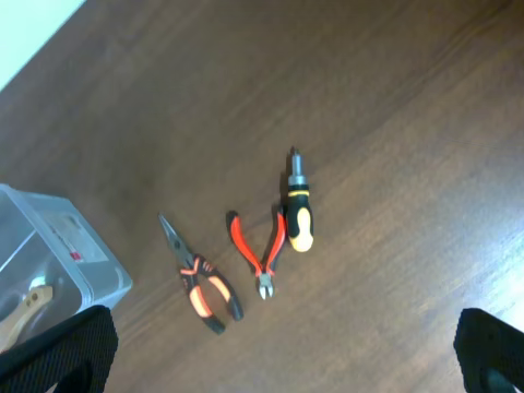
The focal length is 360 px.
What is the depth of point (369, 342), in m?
0.40
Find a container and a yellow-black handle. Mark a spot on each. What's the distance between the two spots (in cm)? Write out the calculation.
Container: at (22, 245), depth ≈ 50.3 cm
Yellow-black handle: at (299, 213), depth ≈ 39.9 cm
Offset in the image plane ≈ 39.6 cm
Depth offset = 50.3 - 39.9 = 10.4 cm
Straight-line distance = sqrt(offset in the image plane^2 + depth offset^2) = sqrt(39.6^2 + 10.4^2) = 40.9 cm
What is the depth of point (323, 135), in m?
0.43
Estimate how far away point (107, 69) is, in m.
0.49
